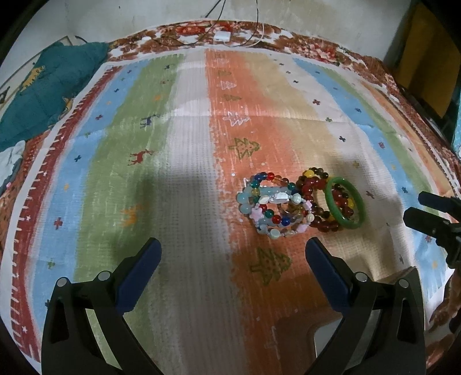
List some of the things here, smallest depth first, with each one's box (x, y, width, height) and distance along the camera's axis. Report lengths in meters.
1. green jade bangle: [324, 177, 42, 52], 0.171 m
2. striped cloth: [0, 47, 458, 328], 0.223 m

